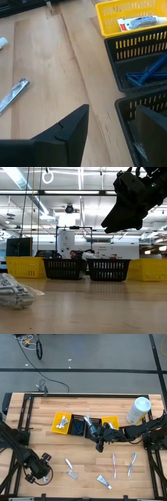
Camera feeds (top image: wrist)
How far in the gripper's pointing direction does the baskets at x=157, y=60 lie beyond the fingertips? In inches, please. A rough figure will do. 7 inches
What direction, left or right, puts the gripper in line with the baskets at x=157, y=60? right
